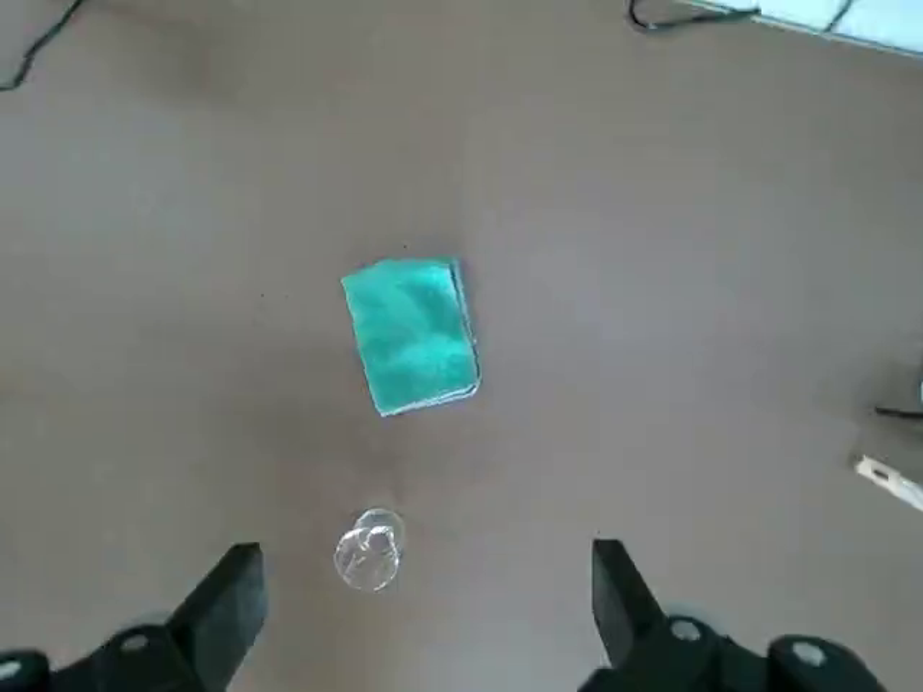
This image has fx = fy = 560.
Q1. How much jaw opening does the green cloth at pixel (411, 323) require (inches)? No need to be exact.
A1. approximately 4 in

